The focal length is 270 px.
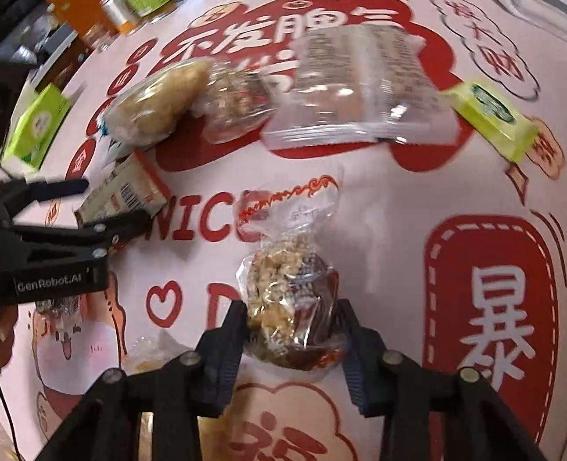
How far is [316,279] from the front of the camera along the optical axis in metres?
0.10

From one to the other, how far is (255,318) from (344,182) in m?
0.09

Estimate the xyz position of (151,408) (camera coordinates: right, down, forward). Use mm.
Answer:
(-41, 55, 62)

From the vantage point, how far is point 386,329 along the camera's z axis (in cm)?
11.4

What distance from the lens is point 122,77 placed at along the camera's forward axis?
0.27 metres

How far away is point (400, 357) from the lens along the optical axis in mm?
73

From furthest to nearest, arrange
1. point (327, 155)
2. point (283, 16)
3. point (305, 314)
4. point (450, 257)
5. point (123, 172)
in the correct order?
point (283, 16), point (123, 172), point (327, 155), point (450, 257), point (305, 314)

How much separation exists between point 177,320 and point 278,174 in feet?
0.34

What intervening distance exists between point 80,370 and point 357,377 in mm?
212

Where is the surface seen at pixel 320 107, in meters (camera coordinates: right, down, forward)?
(0.018, -0.062, 0.125)

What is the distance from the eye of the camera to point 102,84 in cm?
29.1

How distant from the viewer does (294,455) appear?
10.2cm

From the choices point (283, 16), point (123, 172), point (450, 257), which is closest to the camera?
point (450, 257)

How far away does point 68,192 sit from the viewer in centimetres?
16.5

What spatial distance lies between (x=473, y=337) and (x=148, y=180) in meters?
0.22

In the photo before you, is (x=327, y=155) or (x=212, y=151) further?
(x=212, y=151)

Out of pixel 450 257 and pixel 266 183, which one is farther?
pixel 266 183

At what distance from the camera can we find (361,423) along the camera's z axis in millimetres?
101

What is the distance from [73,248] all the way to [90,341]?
0.10 metres

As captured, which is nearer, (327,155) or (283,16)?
(327,155)

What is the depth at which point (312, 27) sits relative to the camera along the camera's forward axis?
8.04 inches

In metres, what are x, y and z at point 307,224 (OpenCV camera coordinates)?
(0.013, -0.003, 0.138)

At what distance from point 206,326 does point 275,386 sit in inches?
1.94
